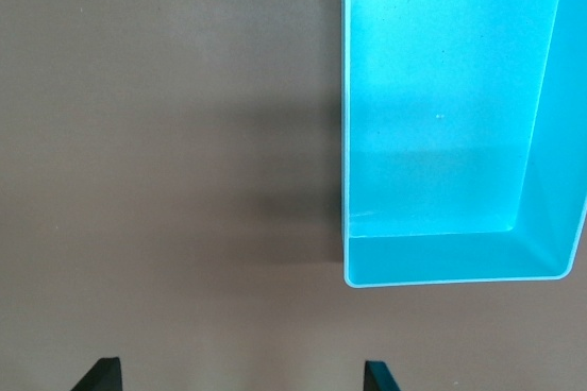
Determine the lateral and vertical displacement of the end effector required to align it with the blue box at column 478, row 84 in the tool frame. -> right 0.24 meters, up 0.18 meters
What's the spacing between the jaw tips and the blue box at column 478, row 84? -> 0.43 meters
